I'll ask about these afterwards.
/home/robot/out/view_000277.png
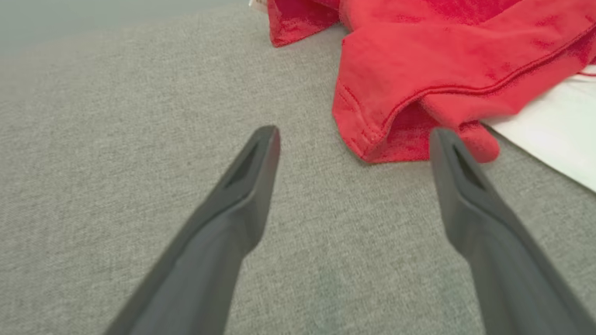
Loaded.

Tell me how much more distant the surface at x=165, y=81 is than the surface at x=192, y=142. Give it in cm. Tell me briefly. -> The surface at x=165, y=81 is farther by 4.3 cm.
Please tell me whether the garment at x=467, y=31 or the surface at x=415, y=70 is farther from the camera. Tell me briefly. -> The garment at x=467, y=31 is further.
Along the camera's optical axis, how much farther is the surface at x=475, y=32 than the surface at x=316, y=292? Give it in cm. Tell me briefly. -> 5.1 cm behind.
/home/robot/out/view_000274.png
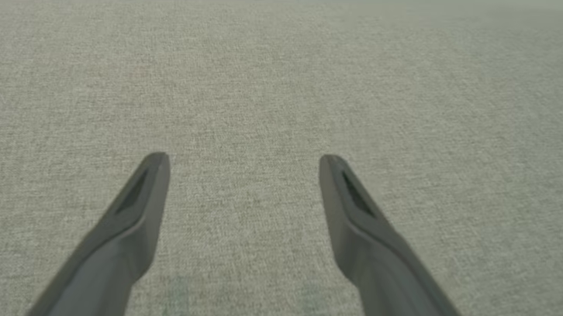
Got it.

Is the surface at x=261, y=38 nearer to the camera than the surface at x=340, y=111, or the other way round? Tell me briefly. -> It looks like the surface at x=340, y=111 is nearer.
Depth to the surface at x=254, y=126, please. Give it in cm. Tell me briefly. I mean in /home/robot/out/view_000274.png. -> 20.0 cm or so.
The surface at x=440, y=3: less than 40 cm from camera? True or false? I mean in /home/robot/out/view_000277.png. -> True.
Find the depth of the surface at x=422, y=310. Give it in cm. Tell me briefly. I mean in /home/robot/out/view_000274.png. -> Close to 6.8 cm.
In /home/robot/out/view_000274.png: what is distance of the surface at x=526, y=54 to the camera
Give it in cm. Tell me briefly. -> 32.2 cm.
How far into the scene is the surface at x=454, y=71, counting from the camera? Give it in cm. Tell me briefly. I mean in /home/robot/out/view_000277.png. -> I'd estimate 18.9 cm.
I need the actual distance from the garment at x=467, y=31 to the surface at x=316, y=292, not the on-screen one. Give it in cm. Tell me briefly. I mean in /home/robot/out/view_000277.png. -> roughly 16.9 cm
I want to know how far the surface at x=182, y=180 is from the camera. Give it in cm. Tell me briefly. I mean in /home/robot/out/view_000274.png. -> It's roughly 16.6 cm from the lens.
